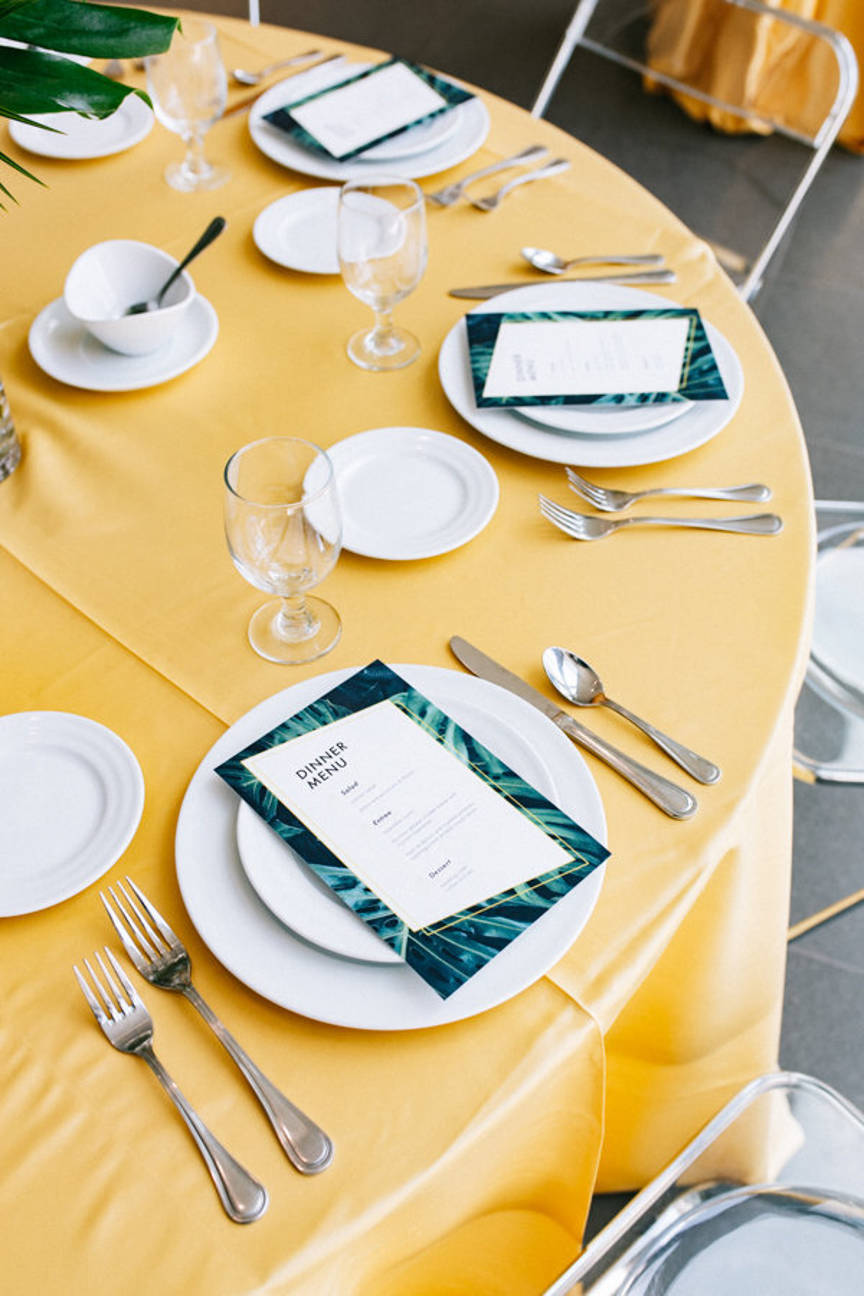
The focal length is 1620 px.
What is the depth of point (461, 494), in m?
1.196
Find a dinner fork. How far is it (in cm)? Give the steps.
Position in the image: (177, 978)
Edge pixels: (108, 889), (324, 1168)
Apparent size = √((324 − 108)² + (1168 − 889)²) = 353 px
True size ≈ 20.4 cm
Depth = focal length × true size / apparent size = 1620 × 20.4 / 353 = 93.6 cm
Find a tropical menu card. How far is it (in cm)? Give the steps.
Position in the image: (412, 822)
Edge pixels: (277, 727), (542, 915)
Apparent size = √((542 − 277)² + (915 − 727)²) = 325 px
True size ≈ 19.6 cm
Depth = focal length × true size / apparent size = 1620 × 19.6 / 325 = 97.7 cm
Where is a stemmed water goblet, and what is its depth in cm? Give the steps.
Position in the image: (285, 543)
Edge pixels: (274, 437), (300, 661)
Apparent size = √((300 − 274)² + (661 − 437)²) = 226 px
True size ≈ 14.9 cm
Depth = focal length × true size / apparent size = 1620 × 14.9 / 226 = 106.8 cm
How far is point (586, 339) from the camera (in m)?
1.295
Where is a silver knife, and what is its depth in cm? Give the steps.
Position in the image: (582, 733)
Edge pixels: (450, 641), (691, 814)
Apparent size = √((691 − 450)² + (814 − 641)²) = 297 px
True size ≈ 19.1 cm
Depth = focal length × true size / apparent size = 1620 × 19.1 / 297 = 104.2 cm
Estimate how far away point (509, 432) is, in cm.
123.5
